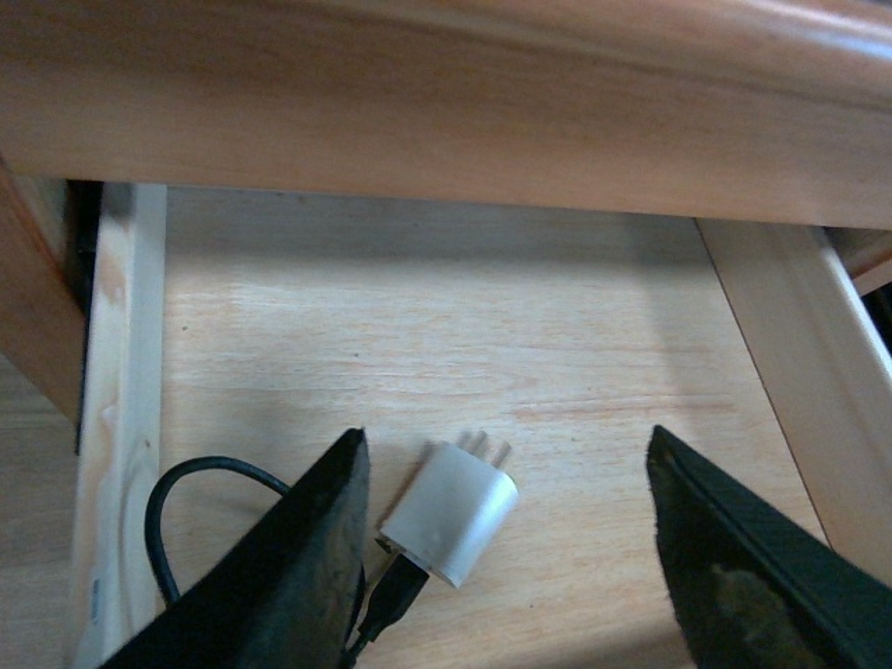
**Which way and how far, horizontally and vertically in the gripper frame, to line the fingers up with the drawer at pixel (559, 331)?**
Move 5.7 cm right and 8.4 cm down.

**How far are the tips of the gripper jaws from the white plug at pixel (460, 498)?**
The gap is 14.8 cm.

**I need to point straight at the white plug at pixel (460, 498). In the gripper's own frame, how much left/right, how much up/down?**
Shift 0.2 cm left and 11.1 cm down.

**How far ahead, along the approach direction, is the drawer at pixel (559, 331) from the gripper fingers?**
20.0 cm from the fingertips.

